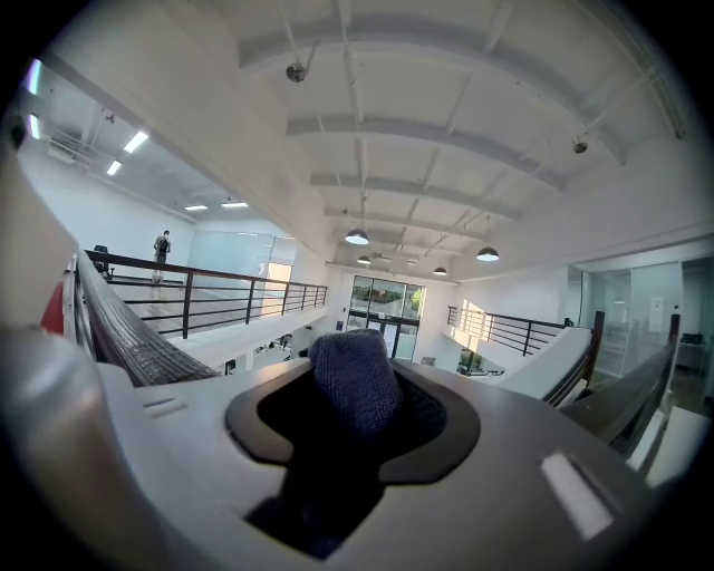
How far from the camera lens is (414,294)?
7.40m

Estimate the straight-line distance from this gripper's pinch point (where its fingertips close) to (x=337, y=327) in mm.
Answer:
7814

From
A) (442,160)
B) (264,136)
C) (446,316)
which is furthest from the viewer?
(446,316)

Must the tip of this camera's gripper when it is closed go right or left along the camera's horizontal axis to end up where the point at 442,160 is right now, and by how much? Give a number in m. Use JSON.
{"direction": "right", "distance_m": 1.648}

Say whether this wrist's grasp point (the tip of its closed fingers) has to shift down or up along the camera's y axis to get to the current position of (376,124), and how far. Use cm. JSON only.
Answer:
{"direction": "up", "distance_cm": 251.2}

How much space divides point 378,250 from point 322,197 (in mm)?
3418

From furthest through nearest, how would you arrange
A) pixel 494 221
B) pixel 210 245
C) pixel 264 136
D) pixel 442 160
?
pixel 210 245 > pixel 494 221 > pixel 442 160 > pixel 264 136

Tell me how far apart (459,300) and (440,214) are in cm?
395.8

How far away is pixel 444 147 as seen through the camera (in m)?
2.10

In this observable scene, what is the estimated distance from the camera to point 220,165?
57.71 inches

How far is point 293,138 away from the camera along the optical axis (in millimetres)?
2480

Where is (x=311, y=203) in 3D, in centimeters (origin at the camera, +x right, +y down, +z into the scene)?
(-113.7, -207.2, 427.5)

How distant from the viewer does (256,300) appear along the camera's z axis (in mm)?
3036

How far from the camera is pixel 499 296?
4064 millimetres

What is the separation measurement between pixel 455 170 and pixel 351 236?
2482 millimetres

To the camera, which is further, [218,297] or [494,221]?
[494,221]

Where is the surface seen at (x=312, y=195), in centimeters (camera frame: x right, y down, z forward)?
(-109.1, -225.1, 417.2)

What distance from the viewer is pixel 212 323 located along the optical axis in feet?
6.21

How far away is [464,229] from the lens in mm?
4297

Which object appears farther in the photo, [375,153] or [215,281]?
[375,153]

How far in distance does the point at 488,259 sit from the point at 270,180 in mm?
4487

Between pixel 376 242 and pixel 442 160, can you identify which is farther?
pixel 376 242

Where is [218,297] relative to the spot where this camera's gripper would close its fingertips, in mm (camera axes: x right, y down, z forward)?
(-1890, 183, 1887)

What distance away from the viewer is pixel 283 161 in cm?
261.1

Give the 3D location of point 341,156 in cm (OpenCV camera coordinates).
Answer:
(-24.5, -251.6, 299.9)

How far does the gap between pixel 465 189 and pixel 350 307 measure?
6227mm

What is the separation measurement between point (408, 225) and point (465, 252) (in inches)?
104.99
